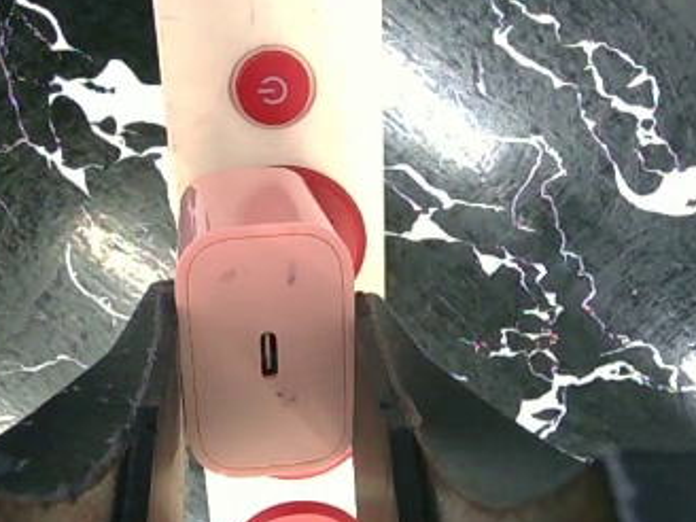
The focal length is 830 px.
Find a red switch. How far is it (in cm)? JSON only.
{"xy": [270, 83], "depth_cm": 17.1}
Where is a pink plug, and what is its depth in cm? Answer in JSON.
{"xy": [266, 264], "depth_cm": 12.2}
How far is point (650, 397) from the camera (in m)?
0.237
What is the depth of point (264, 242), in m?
0.121
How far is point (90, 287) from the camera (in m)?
0.218
